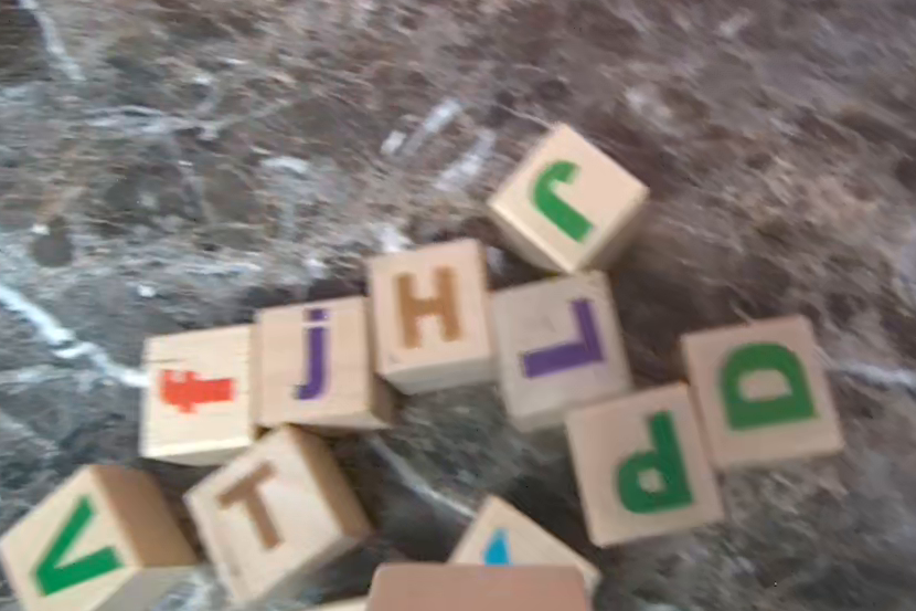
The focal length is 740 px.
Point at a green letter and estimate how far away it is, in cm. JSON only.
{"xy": [760, 357], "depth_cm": 17.6}
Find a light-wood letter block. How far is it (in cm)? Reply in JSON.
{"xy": [92, 555], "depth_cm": 18.2}
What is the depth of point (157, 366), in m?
0.195
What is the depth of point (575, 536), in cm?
19.7
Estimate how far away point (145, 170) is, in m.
0.250
